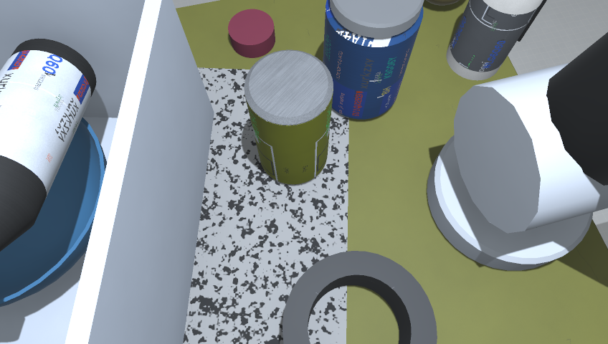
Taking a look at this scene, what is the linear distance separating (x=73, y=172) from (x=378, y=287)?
11.71 inches

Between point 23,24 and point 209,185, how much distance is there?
0.194 m

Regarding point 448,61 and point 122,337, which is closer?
point 122,337

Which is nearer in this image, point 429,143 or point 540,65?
point 429,143

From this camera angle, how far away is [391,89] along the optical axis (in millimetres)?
410

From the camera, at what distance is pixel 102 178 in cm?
34.9

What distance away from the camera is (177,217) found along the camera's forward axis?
0.344 meters

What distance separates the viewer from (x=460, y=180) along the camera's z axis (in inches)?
15.33

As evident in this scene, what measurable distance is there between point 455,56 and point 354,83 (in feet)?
0.454

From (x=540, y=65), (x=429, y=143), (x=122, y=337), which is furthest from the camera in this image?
(x=540, y=65)

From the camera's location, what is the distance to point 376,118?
1.493ft

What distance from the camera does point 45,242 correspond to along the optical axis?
39.8cm

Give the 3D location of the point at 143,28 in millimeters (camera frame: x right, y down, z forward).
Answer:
(-103, -92, 286)

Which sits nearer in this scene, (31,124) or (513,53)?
(31,124)

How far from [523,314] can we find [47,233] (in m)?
0.422

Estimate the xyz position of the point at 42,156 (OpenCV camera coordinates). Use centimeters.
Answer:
(-16.7, -1.0, 28.5)

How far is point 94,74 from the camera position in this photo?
0.357 metres

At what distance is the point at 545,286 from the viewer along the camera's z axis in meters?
0.387

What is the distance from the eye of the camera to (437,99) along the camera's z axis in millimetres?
464

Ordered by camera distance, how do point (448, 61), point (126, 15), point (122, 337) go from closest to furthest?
point (122, 337)
point (126, 15)
point (448, 61)

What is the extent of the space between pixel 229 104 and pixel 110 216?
24.6cm

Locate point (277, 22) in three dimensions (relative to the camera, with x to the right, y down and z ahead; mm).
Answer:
(-30, -169, 506)

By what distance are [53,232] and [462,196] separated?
1.191ft
